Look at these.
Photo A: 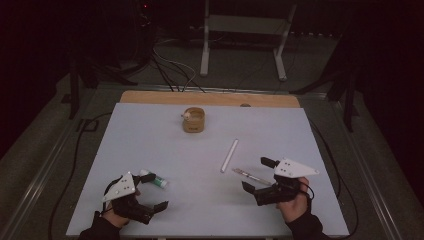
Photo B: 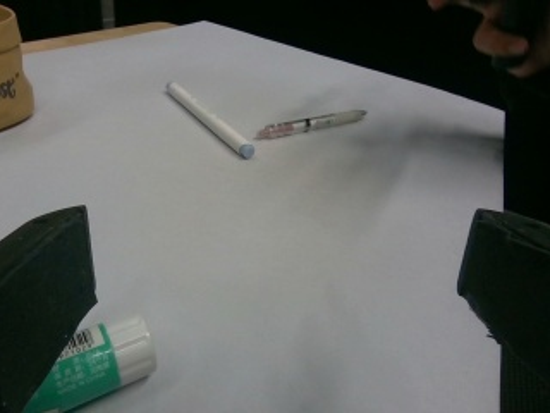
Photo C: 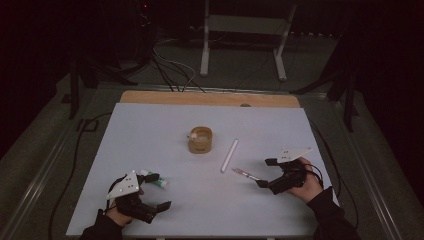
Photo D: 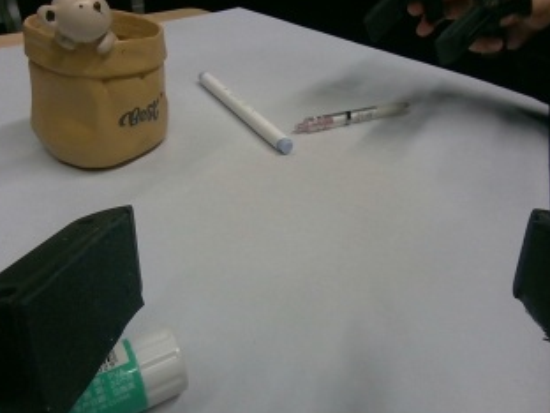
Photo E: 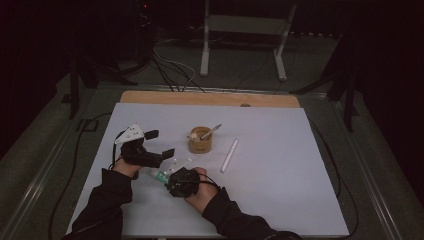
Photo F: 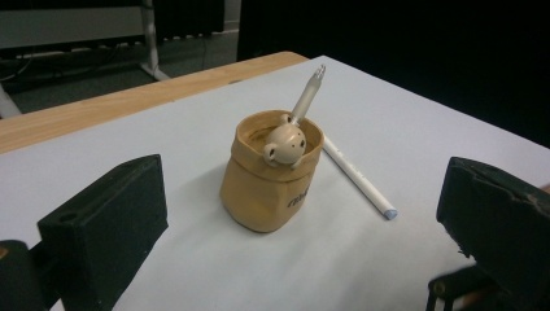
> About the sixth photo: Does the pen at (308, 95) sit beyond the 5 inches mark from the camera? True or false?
True
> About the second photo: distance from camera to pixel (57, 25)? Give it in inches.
Maybe 83.8 inches.
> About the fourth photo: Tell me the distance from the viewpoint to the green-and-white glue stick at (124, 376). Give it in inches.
About 4.9 inches from the camera.
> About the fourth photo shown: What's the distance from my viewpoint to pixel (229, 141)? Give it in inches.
That's 11.8 inches.
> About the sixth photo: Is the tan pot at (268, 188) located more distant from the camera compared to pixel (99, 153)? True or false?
False
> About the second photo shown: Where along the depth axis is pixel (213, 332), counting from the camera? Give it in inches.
Depth: 6.7 inches.
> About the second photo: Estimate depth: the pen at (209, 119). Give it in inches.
Approximately 12.9 inches.
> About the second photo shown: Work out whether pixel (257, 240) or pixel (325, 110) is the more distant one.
Pixel (325, 110), it's more distant.
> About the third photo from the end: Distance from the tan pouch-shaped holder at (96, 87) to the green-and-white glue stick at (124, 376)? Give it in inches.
Just about 6.3 inches.
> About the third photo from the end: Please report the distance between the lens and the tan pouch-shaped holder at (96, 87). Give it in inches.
The tan pouch-shaped holder at (96, 87) sits about 8.5 inches away.
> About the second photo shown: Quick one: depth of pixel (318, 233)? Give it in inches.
Close to 9.7 inches.
